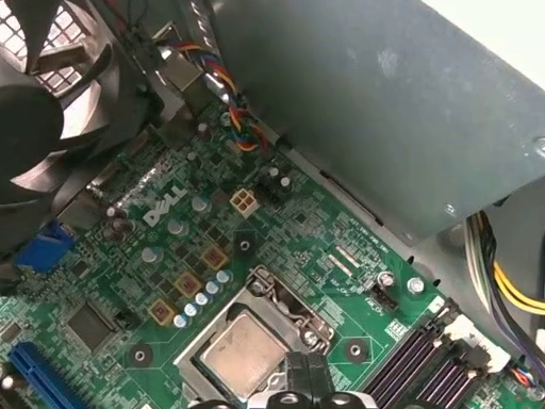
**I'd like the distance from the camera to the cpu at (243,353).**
7.9 inches

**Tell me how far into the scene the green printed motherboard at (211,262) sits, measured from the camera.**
8.3 inches

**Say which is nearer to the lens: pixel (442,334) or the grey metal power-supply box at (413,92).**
The grey metal power-supply box at (413,92)

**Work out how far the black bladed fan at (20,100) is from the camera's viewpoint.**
5.0 inches

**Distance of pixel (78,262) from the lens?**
8.7 inches

